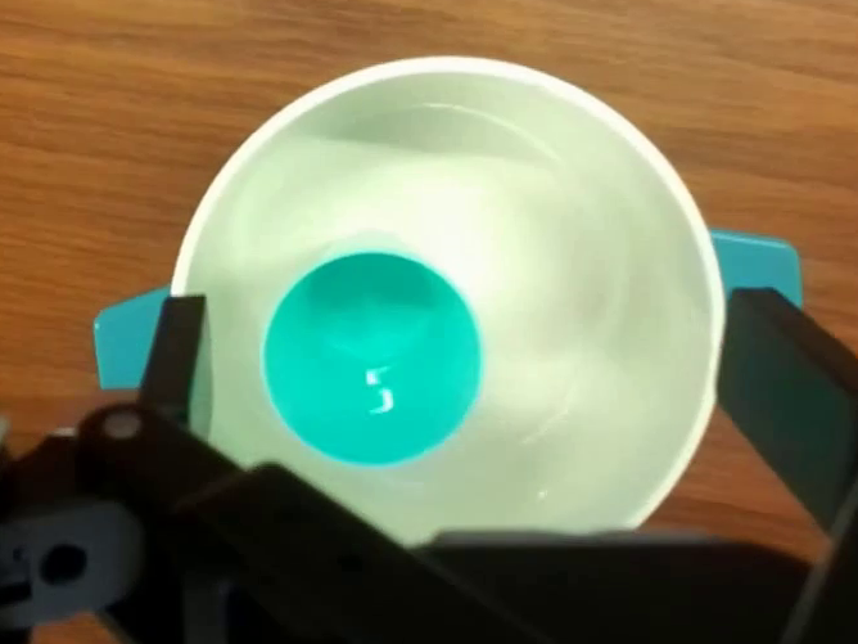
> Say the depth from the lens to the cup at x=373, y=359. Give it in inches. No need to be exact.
9 inches
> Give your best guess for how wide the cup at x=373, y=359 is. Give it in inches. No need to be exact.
2 inches
